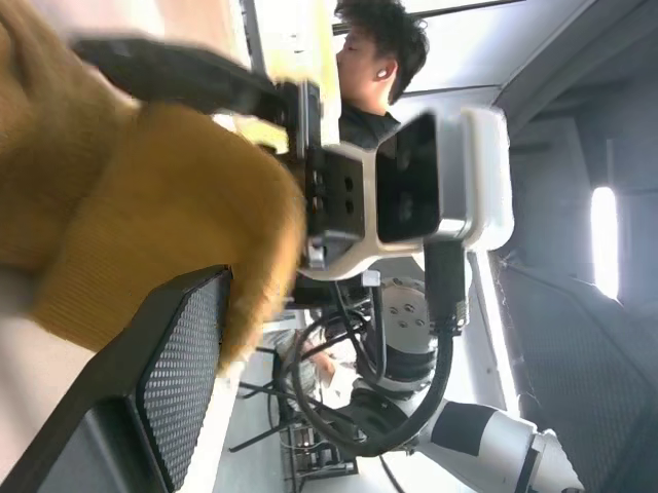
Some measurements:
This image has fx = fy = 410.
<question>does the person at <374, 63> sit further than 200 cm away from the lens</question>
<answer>Nope.</answer>
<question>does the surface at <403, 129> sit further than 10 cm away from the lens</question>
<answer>Yep.</answer>
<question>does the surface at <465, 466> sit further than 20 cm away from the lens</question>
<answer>Yep.</answer>
